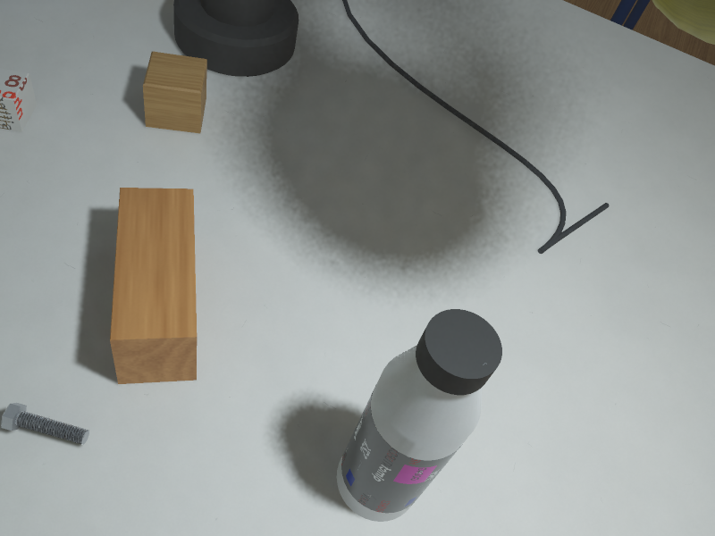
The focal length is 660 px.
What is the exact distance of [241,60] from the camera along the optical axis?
0.522m

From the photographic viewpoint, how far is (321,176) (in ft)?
1.602

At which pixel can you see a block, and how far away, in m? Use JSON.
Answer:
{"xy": [155, 287], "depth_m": 0.346}

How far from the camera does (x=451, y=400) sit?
0.821 ft

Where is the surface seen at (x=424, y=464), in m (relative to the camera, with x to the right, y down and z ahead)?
(0.029, 0.084, 0.280)

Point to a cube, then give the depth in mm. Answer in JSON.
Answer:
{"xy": [175, 92], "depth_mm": 458}

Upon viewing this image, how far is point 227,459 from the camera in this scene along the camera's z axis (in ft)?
1.140

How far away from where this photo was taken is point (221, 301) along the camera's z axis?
406 millimetres

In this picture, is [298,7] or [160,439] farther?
[298,7]

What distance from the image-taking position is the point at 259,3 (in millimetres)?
513

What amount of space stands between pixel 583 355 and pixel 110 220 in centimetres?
32.3

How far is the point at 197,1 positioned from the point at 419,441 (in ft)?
1.379

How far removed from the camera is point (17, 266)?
15.44 inches

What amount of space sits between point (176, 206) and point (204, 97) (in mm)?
142

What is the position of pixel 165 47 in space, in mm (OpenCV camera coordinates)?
(-158, -182, 543)

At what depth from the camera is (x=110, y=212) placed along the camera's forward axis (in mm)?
430

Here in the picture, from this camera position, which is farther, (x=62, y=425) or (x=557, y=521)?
(x=557, y=521)

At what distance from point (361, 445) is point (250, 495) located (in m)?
0.077

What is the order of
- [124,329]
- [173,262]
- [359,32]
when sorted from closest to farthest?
1. [124,329]
2. [173,262]
3. [359,32]

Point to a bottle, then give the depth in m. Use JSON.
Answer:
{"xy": [418, 415], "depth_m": 0.258}
